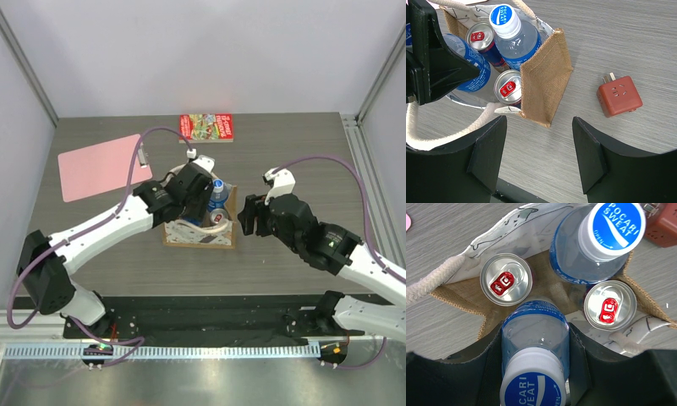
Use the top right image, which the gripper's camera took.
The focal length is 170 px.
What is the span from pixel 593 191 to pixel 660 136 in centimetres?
28.6

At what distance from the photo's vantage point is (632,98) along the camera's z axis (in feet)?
0.889

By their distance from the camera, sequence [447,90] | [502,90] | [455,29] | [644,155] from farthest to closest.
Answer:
[455,29] > [502,90] > [447,90] > [644,155]

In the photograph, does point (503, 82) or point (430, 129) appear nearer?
point (503, 82)

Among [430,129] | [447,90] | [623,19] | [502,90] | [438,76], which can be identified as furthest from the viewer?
[430,129]

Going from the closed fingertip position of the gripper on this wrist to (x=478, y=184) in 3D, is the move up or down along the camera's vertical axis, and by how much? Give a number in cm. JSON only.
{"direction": "down", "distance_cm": 2.6}

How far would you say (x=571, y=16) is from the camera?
38.4 centimetres

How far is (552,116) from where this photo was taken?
1.133 feet

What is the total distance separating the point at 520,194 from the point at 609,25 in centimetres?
41.0

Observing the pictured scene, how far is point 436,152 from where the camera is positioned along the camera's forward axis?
0.066 meters

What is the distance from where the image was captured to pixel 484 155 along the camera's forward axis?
0.307 ft

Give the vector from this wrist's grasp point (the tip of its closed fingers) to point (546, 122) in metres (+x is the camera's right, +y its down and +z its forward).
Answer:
(0.011, 0.023, 0.174)

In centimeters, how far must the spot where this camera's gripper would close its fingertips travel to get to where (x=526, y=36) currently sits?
11.0

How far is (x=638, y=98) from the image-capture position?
0.269 meters

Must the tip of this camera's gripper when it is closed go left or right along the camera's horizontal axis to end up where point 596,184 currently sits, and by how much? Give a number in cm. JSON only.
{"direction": "right", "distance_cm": 3.1}

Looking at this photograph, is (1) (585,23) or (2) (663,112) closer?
(2) (663,112)

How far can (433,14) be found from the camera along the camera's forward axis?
120mm

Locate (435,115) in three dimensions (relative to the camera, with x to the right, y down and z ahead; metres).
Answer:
(-0.271, 0.035, 0.415)

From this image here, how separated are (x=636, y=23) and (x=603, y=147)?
37.0 cm

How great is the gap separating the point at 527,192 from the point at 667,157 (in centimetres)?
35.0

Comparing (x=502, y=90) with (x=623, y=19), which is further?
(x=623, y=19)

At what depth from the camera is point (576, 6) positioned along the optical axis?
0.385 metres

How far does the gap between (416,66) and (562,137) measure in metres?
0.270

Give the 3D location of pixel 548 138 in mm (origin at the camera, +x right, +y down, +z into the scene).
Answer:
(12, 77, 346)

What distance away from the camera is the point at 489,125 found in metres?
0.114

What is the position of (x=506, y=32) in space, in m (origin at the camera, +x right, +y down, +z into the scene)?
(-0.039, -0.075, 0.180)

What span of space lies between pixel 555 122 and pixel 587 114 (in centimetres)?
6.8
